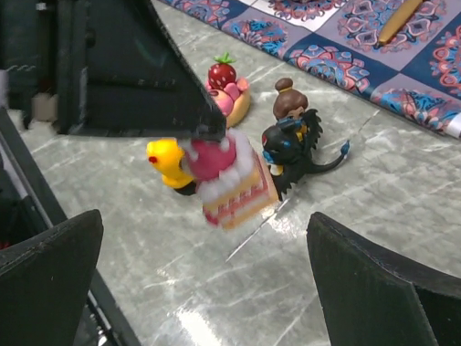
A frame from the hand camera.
Looking at this photo, what's the depth of the gold knife? (in inches) Reply in plain English.
15.2in, roughly.
What's the distance to the strawberry cake toy at pixel x=228, y=89 from the camera position? (in inches) Reply in plain English.
It's roughly 15.1in from the lens.
How far should the hand move laterally to line up with the gold knife? (in inches) Reply in plain English.
That's 8.1in to the right.
need to line the fingers up with the strawberry cake toy at pixel x=228, y=89, which way, left or right? Reply in plain English.
Should be right.
